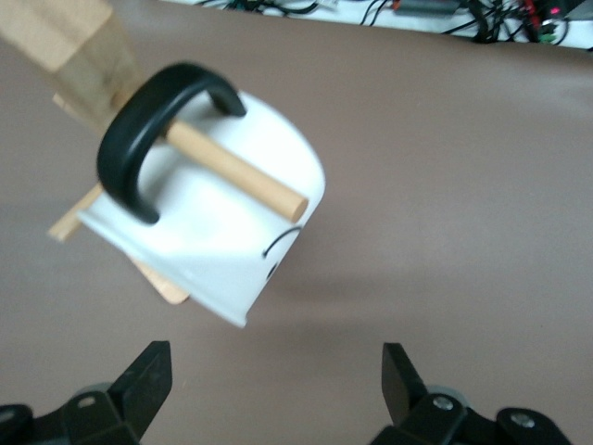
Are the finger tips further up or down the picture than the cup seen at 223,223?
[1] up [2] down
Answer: [2] down
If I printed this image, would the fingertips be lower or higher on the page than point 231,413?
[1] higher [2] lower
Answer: [1] higher
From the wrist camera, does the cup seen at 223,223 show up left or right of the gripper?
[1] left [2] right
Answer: [1] left
